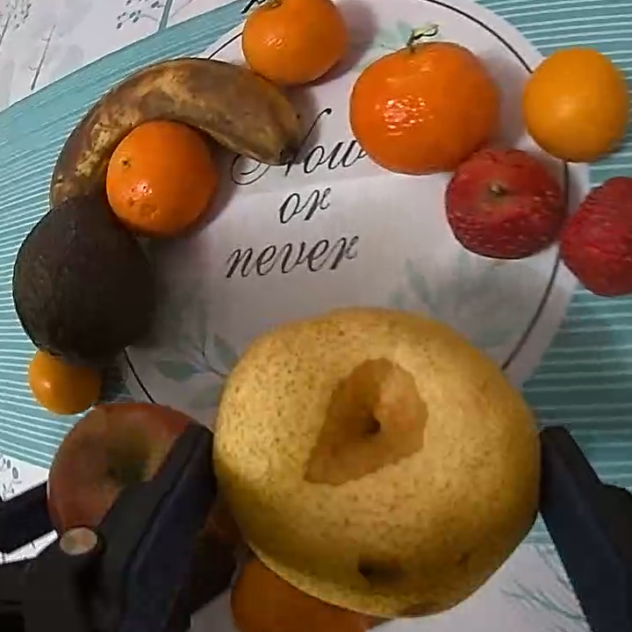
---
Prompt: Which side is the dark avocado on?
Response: left

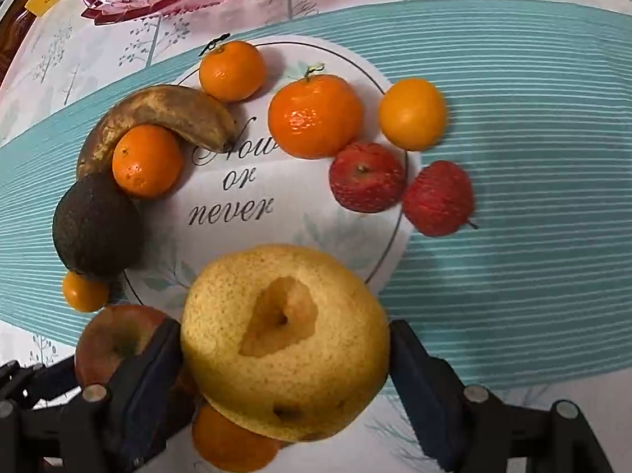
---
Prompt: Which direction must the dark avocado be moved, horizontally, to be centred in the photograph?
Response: right

